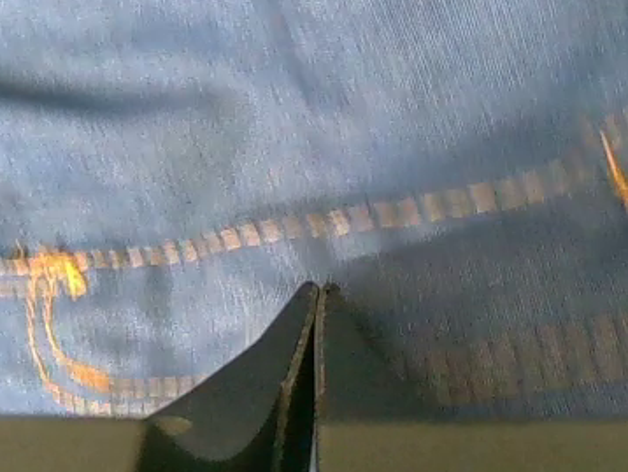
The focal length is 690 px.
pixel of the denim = 311,18
